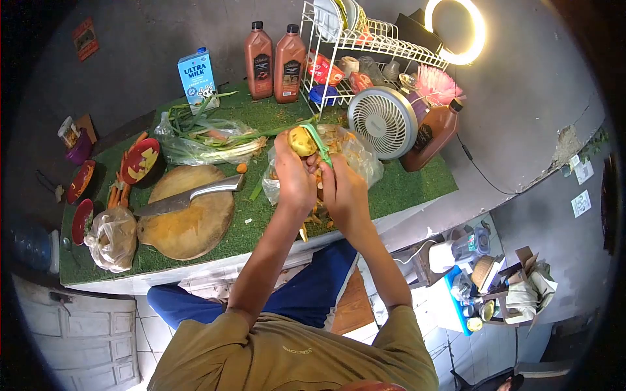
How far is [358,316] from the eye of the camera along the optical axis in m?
1.009

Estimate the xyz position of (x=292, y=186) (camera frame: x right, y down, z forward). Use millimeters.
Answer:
(-26, -23, 275)

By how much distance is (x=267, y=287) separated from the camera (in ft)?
1.029

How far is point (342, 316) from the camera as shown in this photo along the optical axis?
102.4 centimetres

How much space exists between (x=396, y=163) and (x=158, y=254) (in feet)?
2.195

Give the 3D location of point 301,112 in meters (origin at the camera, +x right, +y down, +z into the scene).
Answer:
(-0.030, -0.278, 0.565)

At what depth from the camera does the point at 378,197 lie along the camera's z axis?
1.607 ft

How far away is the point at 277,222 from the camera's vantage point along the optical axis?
0.930 feet

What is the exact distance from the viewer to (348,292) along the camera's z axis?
107.5cm

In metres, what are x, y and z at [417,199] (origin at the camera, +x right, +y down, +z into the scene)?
(0.296, -0.011, 0.505)

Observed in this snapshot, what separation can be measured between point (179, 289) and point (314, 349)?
644 mm

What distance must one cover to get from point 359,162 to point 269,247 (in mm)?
255

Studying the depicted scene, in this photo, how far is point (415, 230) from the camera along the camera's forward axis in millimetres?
939

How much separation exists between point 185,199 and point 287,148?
28.1cm

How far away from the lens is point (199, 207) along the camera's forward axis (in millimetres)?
396

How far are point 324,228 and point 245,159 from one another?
0.248 meters

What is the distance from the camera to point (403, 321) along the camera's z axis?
29.3 centimetres
